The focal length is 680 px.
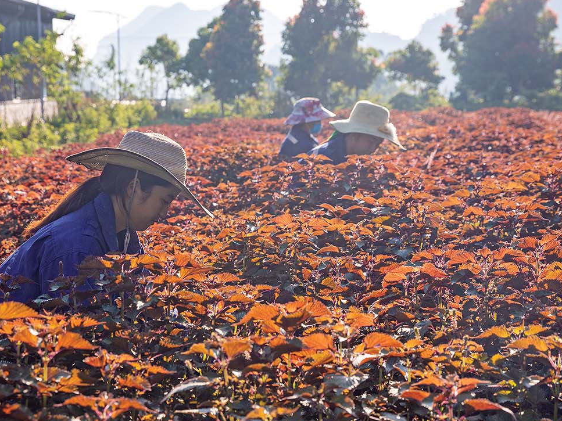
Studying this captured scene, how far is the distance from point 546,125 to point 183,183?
31.3 feet

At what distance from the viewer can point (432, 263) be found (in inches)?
106

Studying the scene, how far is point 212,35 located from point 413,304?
36.6m

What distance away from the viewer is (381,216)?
3.58 metres

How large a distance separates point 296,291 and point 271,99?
3403 centimetres

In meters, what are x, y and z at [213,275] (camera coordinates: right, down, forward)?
(-0.26, 0.25, 2.59)

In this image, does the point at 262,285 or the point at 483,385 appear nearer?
the point at 483,385

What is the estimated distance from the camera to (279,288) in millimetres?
2831

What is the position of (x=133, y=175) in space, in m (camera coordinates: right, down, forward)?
(-0.67, -0.16, 3.05)

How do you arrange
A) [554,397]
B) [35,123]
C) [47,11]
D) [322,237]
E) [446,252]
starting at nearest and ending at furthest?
[554,397] → [446,252] → [322,237] → [35,123] → [47,11]

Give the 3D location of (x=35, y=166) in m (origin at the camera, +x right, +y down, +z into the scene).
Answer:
(-2.72, -0.49, 7.39)

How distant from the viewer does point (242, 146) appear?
7.67 meters

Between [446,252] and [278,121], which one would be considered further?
[278,121]

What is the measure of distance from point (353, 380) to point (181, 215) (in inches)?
130

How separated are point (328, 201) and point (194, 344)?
2765 millimetres

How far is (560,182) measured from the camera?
4379 millimetres

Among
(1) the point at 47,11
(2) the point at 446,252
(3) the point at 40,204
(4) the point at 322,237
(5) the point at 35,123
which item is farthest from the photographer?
(1) the point at 47,11

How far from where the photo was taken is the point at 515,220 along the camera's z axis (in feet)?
11.9

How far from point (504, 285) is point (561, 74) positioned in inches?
1369

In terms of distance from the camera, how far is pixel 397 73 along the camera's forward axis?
39.5 m

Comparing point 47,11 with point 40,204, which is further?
point 47,11

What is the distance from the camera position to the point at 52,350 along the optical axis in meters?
1.79

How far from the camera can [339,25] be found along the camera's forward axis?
3567cm
